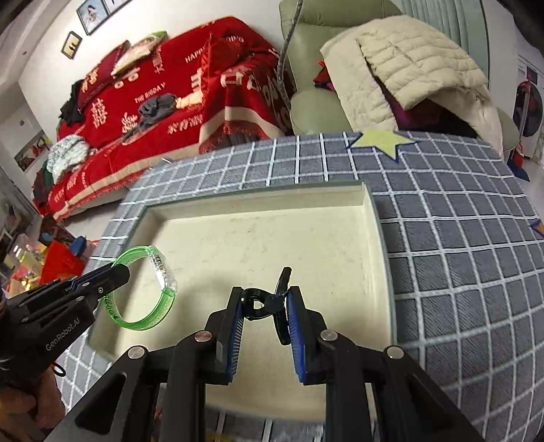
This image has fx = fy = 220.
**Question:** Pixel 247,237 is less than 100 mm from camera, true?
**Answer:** No

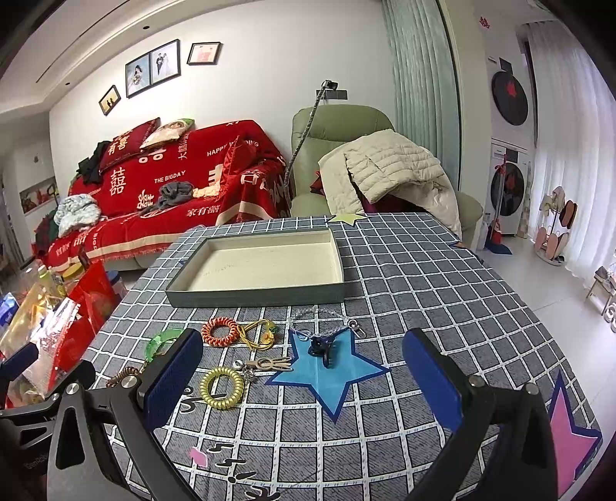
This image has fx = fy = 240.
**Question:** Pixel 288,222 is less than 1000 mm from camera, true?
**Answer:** Yes

